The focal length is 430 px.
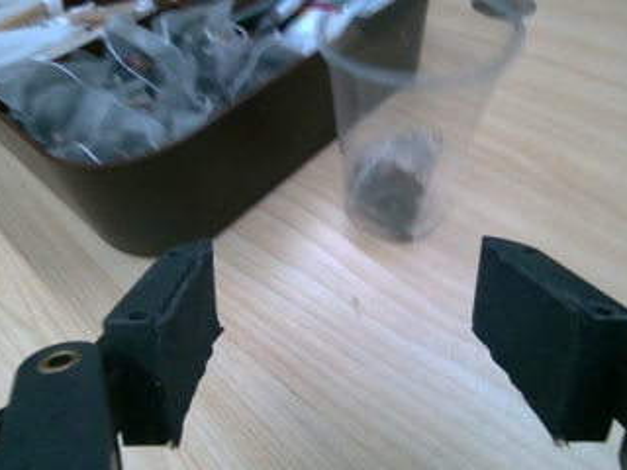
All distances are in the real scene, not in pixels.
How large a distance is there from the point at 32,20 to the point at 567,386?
352mm

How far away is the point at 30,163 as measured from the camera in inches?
8.41

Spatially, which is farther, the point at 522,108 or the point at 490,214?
the point at 522,108

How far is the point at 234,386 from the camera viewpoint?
169 millimetres

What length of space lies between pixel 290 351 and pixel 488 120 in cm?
18.5

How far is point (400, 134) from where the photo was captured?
155mm

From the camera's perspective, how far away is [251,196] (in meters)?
0.216

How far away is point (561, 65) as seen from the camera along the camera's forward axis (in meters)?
0.290

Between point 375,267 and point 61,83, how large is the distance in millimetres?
179

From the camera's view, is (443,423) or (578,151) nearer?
(443,423)

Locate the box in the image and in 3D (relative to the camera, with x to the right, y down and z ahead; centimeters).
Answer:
(189, 185), at (-5.2, -2.1, 17.8)

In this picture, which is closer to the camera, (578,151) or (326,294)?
(326,294)

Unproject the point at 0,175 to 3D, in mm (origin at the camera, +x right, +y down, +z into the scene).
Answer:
(-187, -36, 250)

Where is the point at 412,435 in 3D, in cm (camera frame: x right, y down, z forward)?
(3.6, 7.3, 15.5)

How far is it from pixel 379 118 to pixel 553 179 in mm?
131

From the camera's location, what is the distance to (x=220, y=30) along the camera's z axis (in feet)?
0.750

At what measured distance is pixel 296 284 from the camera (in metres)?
0.196

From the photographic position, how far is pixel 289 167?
22.8 centimetres
